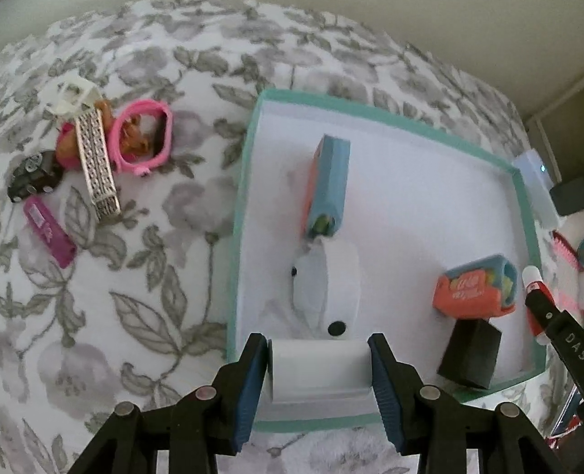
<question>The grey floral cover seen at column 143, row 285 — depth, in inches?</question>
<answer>Roughly 6.5 in from the viewpoint.</answer>
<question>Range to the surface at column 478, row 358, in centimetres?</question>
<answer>It's 15.9 cm away.</answer>
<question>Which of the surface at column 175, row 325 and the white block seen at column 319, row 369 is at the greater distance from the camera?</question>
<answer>The surface at column 175, row 325.</answer>
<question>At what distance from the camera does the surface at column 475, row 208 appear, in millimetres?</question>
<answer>About 237 mm from the camera.</answer>
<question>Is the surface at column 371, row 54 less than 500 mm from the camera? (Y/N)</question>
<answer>Y</answer>
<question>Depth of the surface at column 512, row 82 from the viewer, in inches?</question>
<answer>Depth: 13.8 in.</answer>
